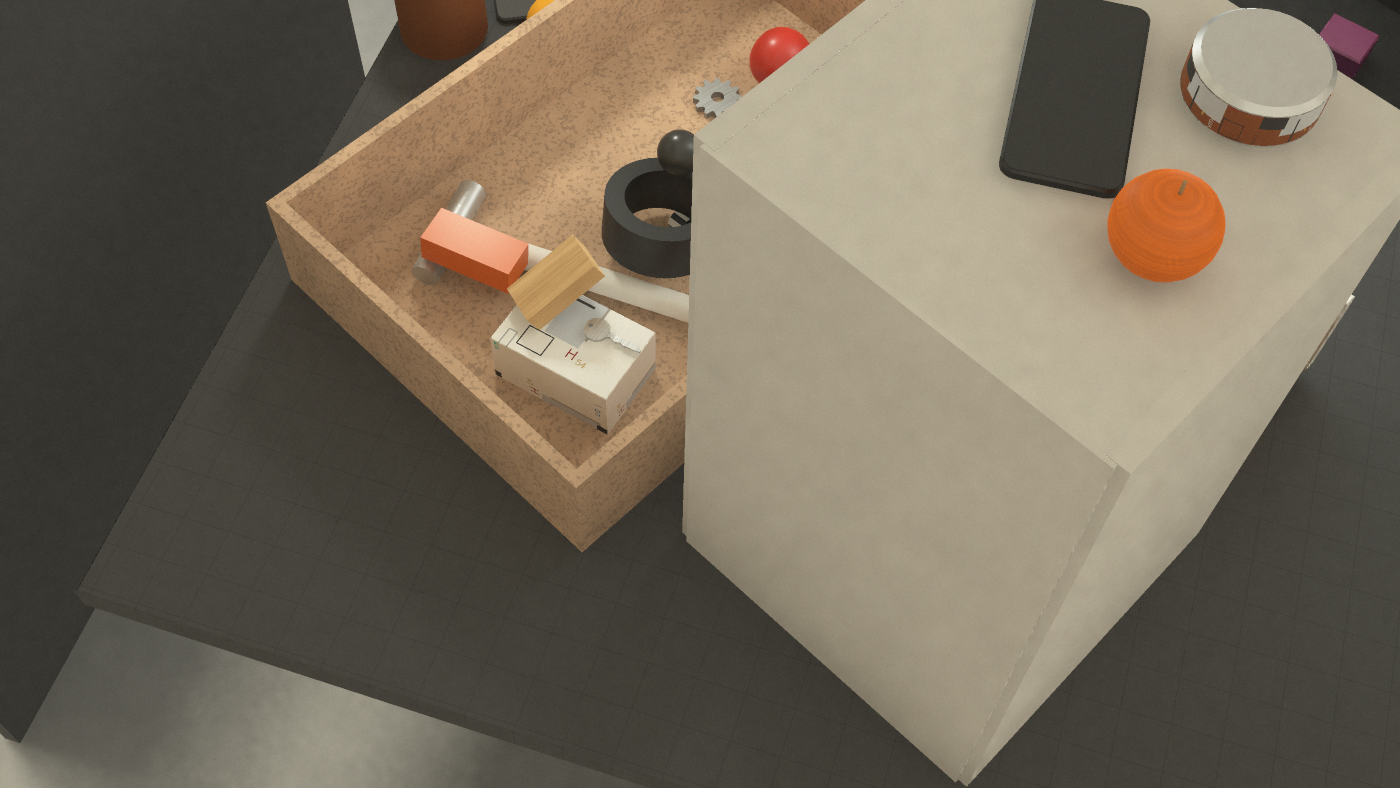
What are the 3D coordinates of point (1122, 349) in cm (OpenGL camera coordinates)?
(23.2, 2.4, -90.6)

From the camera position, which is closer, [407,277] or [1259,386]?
[1259,386]

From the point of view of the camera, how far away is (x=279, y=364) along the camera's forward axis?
1514 mm

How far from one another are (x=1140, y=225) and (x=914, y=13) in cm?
22.8

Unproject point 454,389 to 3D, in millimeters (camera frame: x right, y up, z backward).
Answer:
(-208, 4, -1396)

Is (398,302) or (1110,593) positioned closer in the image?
(1110,593)

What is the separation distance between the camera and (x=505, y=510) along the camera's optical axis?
56.82 inches

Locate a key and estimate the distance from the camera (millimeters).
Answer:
[604, 332], 1457 millimeters

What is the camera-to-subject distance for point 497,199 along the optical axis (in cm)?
161.2

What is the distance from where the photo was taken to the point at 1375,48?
1.193 meters

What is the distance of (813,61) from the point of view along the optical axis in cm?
100.7

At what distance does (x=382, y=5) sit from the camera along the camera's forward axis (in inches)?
101.33

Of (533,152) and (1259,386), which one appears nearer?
(1259,386)

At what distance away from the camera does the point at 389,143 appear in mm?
1517

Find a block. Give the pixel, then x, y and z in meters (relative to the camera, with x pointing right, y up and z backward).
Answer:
(1348, 44), at (0.458, 0.247, -1.166)

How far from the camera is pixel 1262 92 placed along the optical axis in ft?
3.138

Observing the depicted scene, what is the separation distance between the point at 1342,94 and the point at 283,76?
1492 millimetres

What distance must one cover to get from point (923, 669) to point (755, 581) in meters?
0.193

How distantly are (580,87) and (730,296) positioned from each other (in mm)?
683
